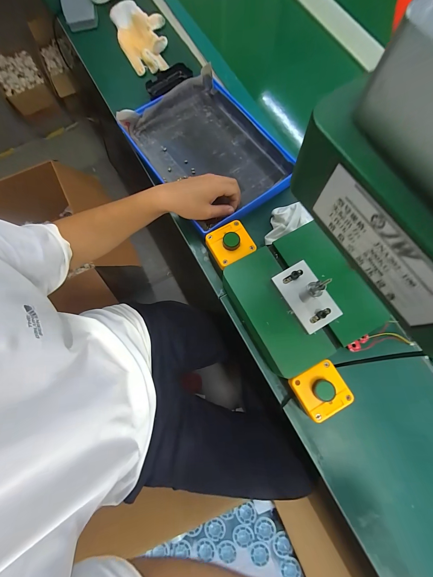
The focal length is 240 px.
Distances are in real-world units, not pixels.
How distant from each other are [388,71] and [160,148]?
20.44 inches

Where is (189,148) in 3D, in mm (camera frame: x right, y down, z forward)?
(-58, -301, 524)

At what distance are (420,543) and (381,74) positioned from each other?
1.796 feet

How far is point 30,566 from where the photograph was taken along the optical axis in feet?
0.645

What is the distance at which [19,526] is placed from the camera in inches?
7.64

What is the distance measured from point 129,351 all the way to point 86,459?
214 millimetres

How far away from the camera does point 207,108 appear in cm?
55.0

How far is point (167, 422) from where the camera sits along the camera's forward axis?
506mm

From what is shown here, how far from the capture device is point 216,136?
0.527 metres

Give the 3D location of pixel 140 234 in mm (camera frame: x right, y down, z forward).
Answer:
(-392, -276, 1252)

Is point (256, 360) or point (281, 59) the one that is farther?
point (281, 59)

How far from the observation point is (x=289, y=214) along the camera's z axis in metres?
0.462

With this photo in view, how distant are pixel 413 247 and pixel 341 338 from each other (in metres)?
0.302

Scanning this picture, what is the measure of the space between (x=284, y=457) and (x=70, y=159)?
188.2cm

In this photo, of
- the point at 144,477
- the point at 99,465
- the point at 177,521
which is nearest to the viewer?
the point at 99,465

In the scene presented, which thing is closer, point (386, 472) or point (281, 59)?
point (386, 472)

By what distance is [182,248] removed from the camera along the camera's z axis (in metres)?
1.234

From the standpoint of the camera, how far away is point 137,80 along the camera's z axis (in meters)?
0.597

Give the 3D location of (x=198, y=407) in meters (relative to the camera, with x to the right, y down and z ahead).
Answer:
(-0.038, 0.262, 0.535)

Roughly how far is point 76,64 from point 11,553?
1876 mm

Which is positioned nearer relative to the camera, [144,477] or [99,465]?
[99,465]

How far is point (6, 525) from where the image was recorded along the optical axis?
18.7 centimetres

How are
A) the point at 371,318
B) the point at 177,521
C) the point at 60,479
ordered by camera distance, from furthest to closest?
the point at 177,521 → the point at 371,318 → the point at 60,479
